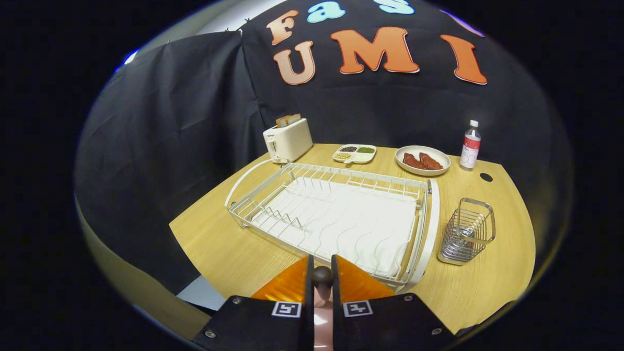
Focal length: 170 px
- Compared with the light wooden table @ [242, 254], is the surface at [355, 306] farther from the camera? Write 1 for yes and 0 for no.
- 0
- Can you measure the light wooden table @ [242, 254] to the surface at [355, 145]?
- As the crow flies, the light wooden table @ [242, 254] to the surface at [355, 145] is 23.6 inches.
- Less than 20 inches from the camera: is that where the surface at [407, 254] is? Write 1 for yes and 0 for no.
- 1
- Would you say the surface at [213, 285] or the surface at [464, 145] is farther from the camera?
- Comparing the surface at [213, 285] with the surface at [464, 145], the object at greater depth is the surface at [464, 145].
- What's nearer the camera in this picture, the surface at [355, 145] or the surface at [191, 212]?
- Comparing how far the surface at [355, 145] and the surface at [191, 212] are from the camera, the nearer is the surface at [191, 212].
- What's the depth of the surface at [254, 179] in this frame?
- The distance between the lens and the surface at [254, 179] is 23.3 inches.
- Could you tell me how far apart the surface at [254, 179] and the surface at [355, 306] really are?
- The real-world distance between the surface at [254, 179] and the surface at [355, 306] is approximately 22.9 inches.
